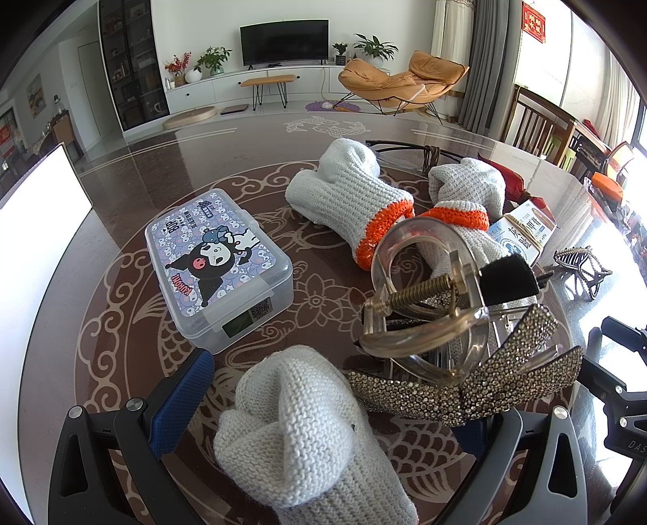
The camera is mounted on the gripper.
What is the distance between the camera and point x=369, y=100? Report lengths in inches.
52.3 in
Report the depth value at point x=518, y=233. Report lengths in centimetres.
14.1 cm
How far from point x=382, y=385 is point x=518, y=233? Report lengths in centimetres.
15.6 cm
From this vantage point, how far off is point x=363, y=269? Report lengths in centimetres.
16.8 cm
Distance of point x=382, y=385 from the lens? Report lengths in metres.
0.080 m
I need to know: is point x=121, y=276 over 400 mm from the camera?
no
